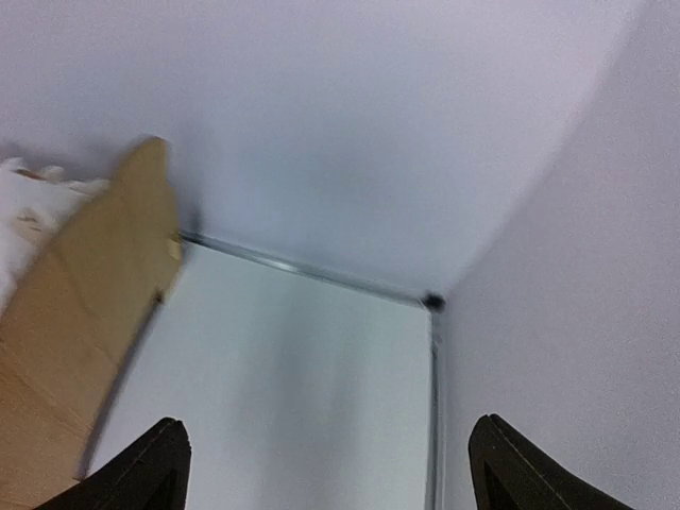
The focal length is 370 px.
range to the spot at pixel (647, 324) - 244 mm
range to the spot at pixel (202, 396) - 411 mm
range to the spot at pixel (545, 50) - 299 mm
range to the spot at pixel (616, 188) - 299 mm
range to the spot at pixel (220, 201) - 544 mm
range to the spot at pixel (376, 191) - 483 mm
